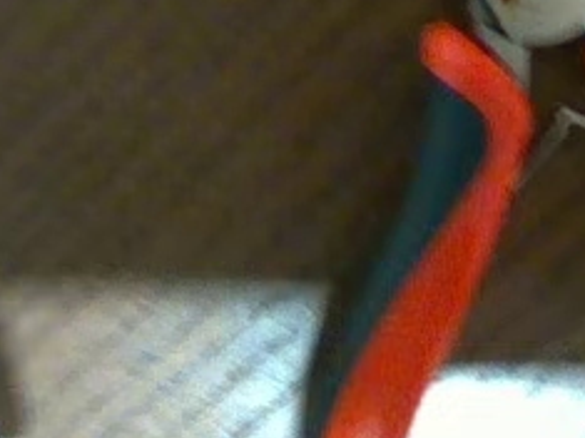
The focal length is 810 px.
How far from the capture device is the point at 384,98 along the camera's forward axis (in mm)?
90

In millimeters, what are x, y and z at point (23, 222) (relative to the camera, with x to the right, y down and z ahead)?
(-31, 0, 99)

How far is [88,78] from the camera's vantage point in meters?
0.092

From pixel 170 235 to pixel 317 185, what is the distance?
0.061ft

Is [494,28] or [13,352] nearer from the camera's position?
[494,28]

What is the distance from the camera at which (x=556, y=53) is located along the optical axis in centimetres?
8.6

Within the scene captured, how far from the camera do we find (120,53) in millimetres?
91

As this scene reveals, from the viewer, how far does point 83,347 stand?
10.4 centimetres

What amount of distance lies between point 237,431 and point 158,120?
42 mm

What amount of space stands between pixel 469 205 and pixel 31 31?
51 mm

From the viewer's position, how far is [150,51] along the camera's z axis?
90 mm

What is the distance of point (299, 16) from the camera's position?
87 millimetres

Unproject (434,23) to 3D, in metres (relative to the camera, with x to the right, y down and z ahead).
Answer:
(0.016, -0.021, 0.086)

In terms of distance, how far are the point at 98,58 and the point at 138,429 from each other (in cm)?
4.8

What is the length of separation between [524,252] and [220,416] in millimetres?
44

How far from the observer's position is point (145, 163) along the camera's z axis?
95 millimetres

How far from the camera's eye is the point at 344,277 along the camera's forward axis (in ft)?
0.320

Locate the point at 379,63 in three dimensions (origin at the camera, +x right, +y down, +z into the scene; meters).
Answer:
(0.010, -0.017, 0.088)
